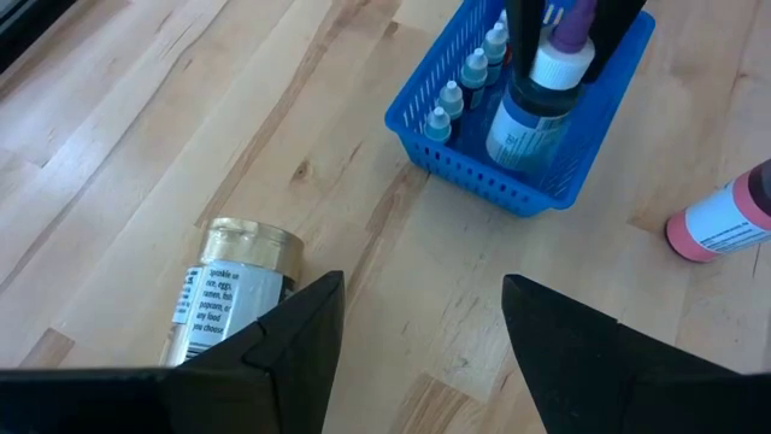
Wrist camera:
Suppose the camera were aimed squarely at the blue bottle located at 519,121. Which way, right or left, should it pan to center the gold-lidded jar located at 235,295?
left

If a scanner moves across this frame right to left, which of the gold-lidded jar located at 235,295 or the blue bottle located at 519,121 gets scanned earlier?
the blue bottle

